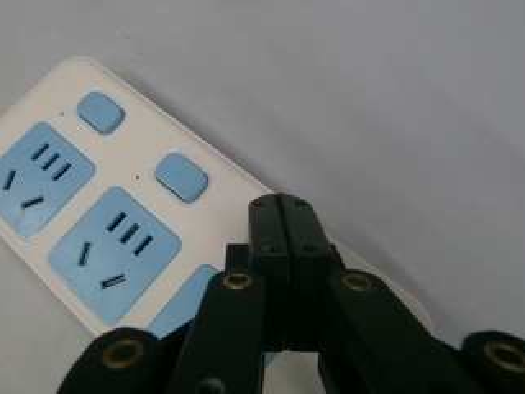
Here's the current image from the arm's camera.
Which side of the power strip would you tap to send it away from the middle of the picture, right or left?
Right

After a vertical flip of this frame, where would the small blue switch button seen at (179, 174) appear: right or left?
Left

